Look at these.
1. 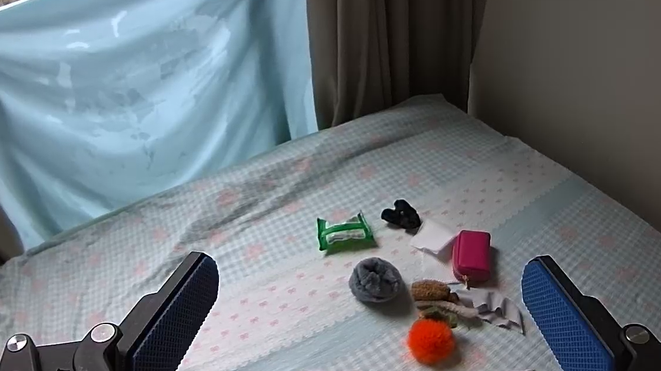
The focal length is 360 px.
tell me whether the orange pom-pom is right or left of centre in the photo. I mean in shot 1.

Right

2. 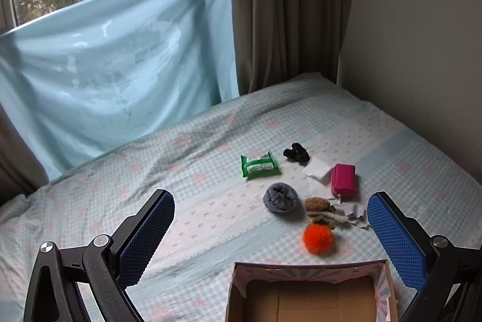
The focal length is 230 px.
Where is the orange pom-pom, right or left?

Right

